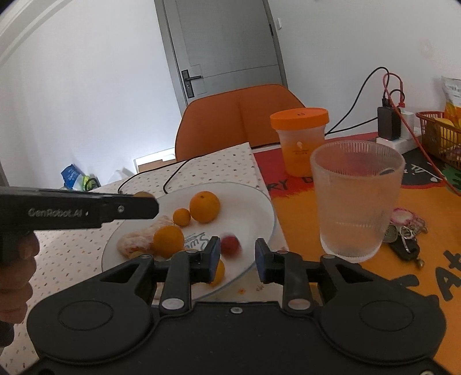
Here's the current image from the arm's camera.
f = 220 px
(1) Would the part of the orange-lidded container seen at x=300, y=128 survive a crop that discards the left half of the image? Format: JSON
Solution: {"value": "yes"}
(2) If the left and right halves of the photo were swapped, would the part of the orange-lidded container seen at x=300, y=128 end up in the right half? Format: JSON
Solution: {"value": "no"}
